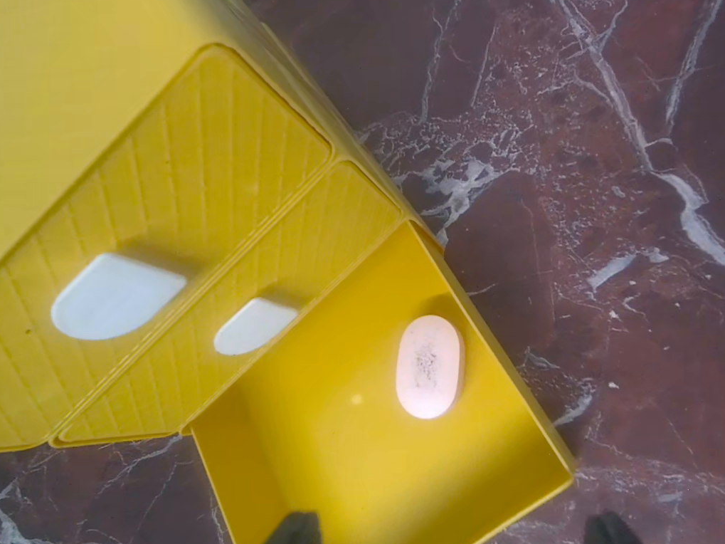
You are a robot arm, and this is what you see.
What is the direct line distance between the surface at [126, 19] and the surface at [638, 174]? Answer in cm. I'd say 28.3 cm.
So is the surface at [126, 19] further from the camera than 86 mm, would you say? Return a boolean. true
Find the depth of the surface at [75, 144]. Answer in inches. 6.7 in or so.
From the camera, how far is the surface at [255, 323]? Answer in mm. Close to 256 mm.
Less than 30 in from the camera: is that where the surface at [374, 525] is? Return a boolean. true
